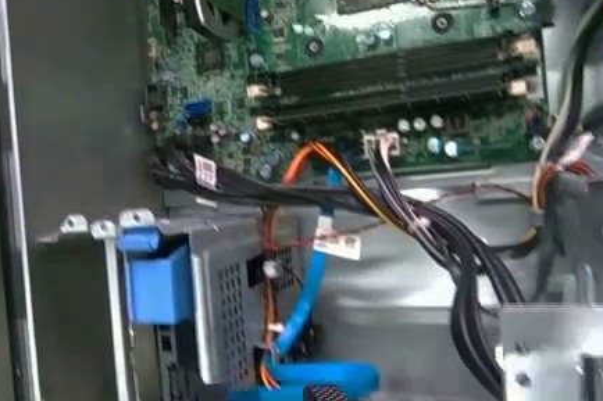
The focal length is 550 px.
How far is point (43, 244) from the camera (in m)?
0.26
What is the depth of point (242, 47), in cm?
36.2
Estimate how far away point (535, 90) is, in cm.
29.0
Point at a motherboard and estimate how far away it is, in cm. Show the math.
Position in the image: (342, 3)
Opposite edges: (147, 18), (548, 18)
Size in pixels = 548 − 147 = 401 px
True size ≈ 25.0 cm
Depth = focal length × true size ÷ size in pixels = 550 × 25.0 ÷ 401 = 34.3 cm
